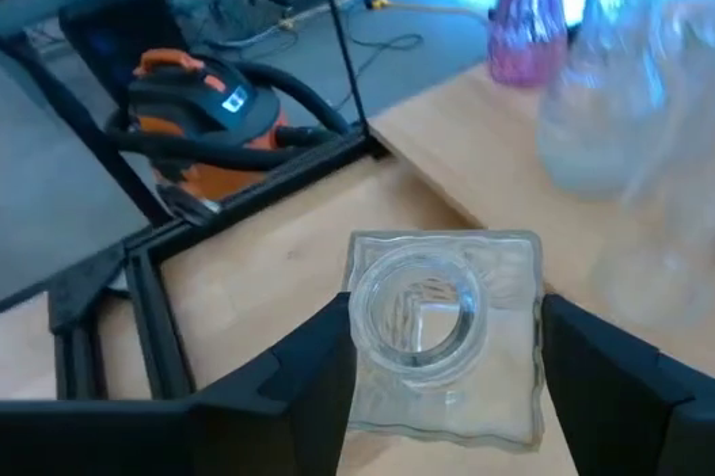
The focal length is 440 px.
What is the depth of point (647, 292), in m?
0.243
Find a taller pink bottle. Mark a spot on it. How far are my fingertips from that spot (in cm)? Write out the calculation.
Where the fingertips would meet: at (446, 313), depth ≈ 11.0 cm
Taller pink bottle: at (529, 29), depth ≈ 35.8 cm
Forward = object depth - fingertip depth = 35.8 - 11.0 = 24.8 cm
Right of the fingertips ≈ 9.2 cm
Down from the fingertips ≈ -18.9 cm
Straight-line distance = √(forward² + right² + down²) = √(24.8² + 9.2² + (-18.9)²) = 32.5 cm
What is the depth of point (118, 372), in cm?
30.7
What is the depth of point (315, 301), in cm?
32.6
